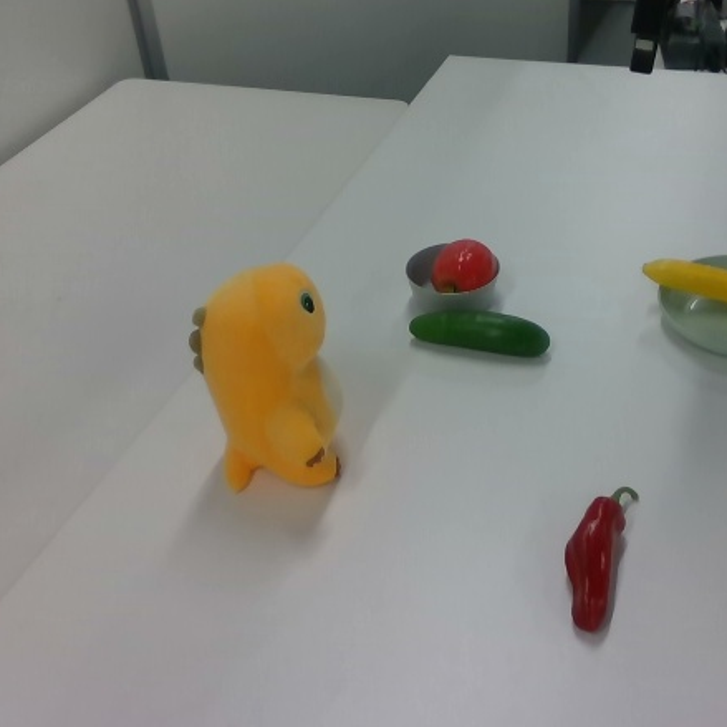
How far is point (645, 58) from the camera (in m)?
0.981
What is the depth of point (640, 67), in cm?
98.9
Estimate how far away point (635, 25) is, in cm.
94.9
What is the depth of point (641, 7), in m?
0.940
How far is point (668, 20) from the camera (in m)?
1.050
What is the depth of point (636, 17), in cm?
94.5
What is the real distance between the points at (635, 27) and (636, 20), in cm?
0.6
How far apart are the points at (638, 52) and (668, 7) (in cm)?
4.8
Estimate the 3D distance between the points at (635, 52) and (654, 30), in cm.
4.5
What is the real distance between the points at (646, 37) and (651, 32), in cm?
1.9
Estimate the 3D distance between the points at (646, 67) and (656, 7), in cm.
6.6
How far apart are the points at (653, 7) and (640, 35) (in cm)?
3.5
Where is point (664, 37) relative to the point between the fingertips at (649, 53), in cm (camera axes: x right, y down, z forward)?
2.3, -2.5, 2.8
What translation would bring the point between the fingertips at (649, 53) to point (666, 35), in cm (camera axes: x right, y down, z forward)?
2.4, -2.6, 2.6
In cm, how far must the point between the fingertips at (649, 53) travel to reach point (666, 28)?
4.5
